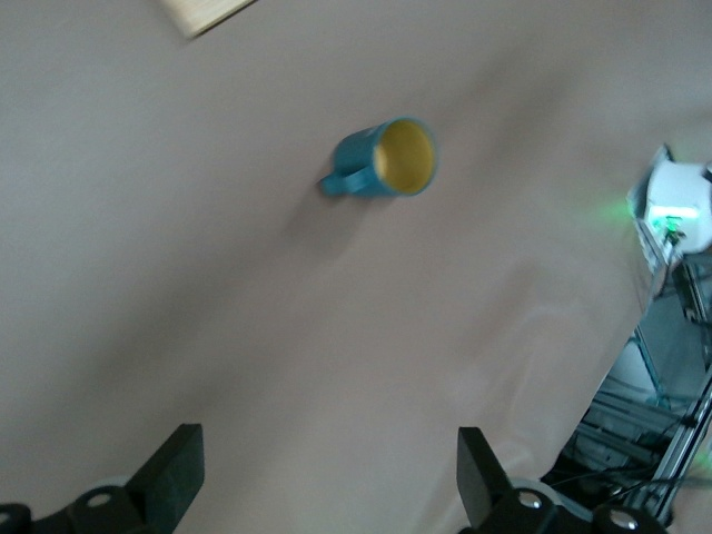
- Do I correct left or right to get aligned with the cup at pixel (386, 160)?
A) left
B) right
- B) right
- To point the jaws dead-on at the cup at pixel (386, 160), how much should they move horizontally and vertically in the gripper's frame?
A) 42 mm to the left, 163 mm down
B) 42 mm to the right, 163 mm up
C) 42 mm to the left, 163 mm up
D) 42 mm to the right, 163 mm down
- B) 42 mm to the right, 163 mm up
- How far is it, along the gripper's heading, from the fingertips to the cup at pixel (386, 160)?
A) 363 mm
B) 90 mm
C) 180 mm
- A) 363 mm
